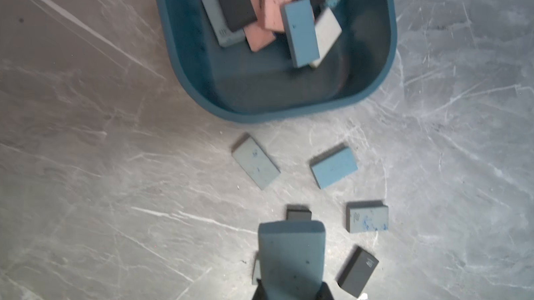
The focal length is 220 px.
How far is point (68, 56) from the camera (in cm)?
19.1
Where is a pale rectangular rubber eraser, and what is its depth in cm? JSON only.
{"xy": [328, 28], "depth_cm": 21.0}
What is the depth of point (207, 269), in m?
0.221
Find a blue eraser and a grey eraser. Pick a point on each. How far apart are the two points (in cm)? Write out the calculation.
Blue eraser: pixel (330, 169), depth ≈ 22.6 cm
Grey eraser: pixel (248, 154), depth ≈ 21.1 cm
Gap across the image ≈ 8.1 cm
Depth gap = 22.6 - 21.1 = 1.5 cm
Total distance = √(gap across the image² + depth gap²) = √(8.1² + 1.5²) = 8.2 cm
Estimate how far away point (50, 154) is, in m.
0.193
